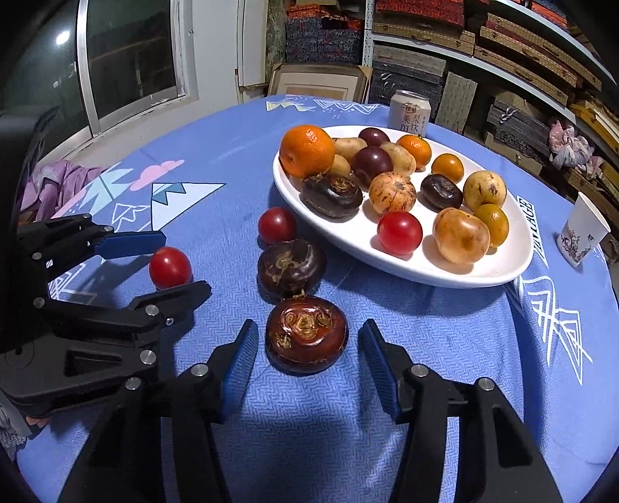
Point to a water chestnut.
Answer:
(307, 333)

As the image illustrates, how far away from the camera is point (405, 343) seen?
0.418ft

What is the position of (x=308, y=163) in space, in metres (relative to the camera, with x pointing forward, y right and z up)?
(0.173, -0.002, 0.078)

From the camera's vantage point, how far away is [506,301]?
0.470ft

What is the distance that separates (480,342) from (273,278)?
140mm

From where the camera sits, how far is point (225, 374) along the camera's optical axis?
75 millimetres

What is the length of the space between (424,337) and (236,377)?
0.354ft

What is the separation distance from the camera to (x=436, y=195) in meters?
0.188

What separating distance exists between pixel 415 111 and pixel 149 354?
1.277 feet

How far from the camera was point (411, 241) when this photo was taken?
14.0 centimetres

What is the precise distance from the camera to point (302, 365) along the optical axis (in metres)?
0.105

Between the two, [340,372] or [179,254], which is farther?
[179,254]

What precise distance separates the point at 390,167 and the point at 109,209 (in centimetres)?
32.2

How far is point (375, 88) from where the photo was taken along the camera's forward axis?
1.023 meters

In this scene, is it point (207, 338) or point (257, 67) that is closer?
point (207, 338)

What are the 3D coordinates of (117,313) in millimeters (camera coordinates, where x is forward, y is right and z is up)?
(79, -86, -22)

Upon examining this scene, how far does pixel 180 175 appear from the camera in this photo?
0.825 ft

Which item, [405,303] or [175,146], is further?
[175,146]
